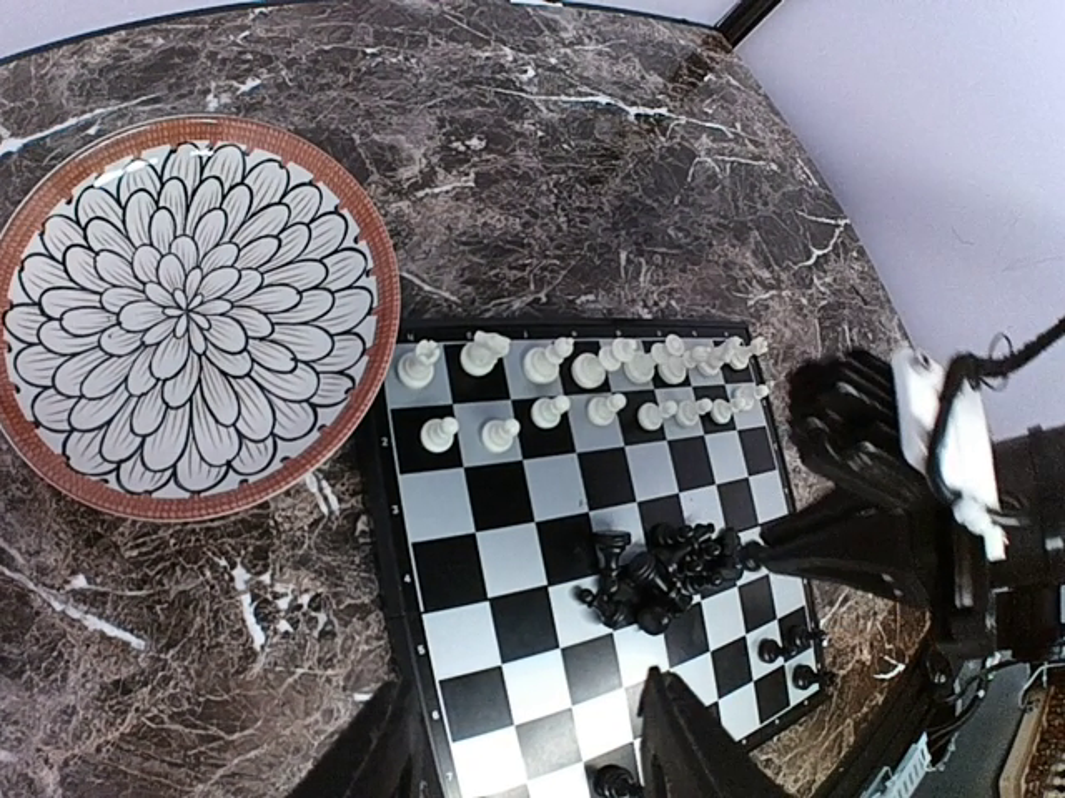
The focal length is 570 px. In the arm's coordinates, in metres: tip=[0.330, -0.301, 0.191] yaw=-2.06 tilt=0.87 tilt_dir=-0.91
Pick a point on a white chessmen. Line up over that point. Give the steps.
White chessmen: pixel (483, 353)
Going straight down, the gripper lands at: (362, 641)
Offset right in the image ≈ 0.045 m
Offset up in the image ≈ 0.137 m
Image right, in the arm's axes = (cos(yaw), sin(yaw)) = (cos(-2.06), sin(-2.06)) = (-0.470, -0.883)
Image up, in the arm's axes = (-sin(yaw), cos(yaw)) = (0.883, -0.470)
Move = offset right * image right + offset up * image up = 0.045 * (-0.470, -0.883) + 0.137 * (0.883, -0.470) = (0.100, -0.104) m
Goal = tip + move = (0.330, -0.301) + (0.100, -0.104) = (0.430, -0.405) m
Distance to move = sqrt(0.100^2 + (-0.104)^2) = 0.144 m
Already lined up (within 0.02 m)? 0.144 >= 0.02, so no
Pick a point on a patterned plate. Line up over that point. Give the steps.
Patterned plate: pixel (197, 270)
Going straight down, the gripper lands at: (362, 641)
Offset right in the image ≈ -0.102 m
Offset up in the image ≈ 0.169 m
Image right, in the arm's axes = (cos(yaw), sin(yaw)) = (cos(-2.06), sin(-2.06)) = (-0.470, -0.883)
Image up, in the arm's axes = (-sin(yaw), cos(yaw)) = (0.883, -0.470)
Move = offset right * image right + offset up * image up = -0.102 * (-0.470, -0.883) + 0.169 * (0.883, -0.470) = (0.197, 0.011) m
Goal = tip + move = (0.330, -0.301) + (0.197, 0.011) = (0.527, -0.290) m
Distance to move = sqrt(0.197^2 + 0.011^2) = 0.197 m
Already lined up (within 0.02 m)? 0.197 >= 0.02, so no
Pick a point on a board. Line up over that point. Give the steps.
Board: pixel (530, 689)
Going straight down, the gripper lands at: (362, 641)
Offset right in the image ≈ 0.077 m
Offset up in the image ≈ -0.023 m
Image right, in the arm's axes = (cos(yaw), sin(yaw)) = (cos(-2.06), sin(-2.06)) = (-0.470, -0.883)
Image up, in the arm's axes = (-sin(yaw), cos(yaw)) = (0.883, -0.470)
Move = offset right * image right + offset up * image up = 0.077 * (-0.470, -0.883) + (-0.023) * (0.883, -0.470) = (-0.056, -0.057) m
Goal = tip + move = (0.330, -0.301) + (-0.056, -0.057) = (0.274, -0.358) m
Distance to move = sqrt((-0.056)^2 + (-0.057)^2) = 0.080 m
Already lined up (within 0.02 m)? 0.080 >= 0.02, so no
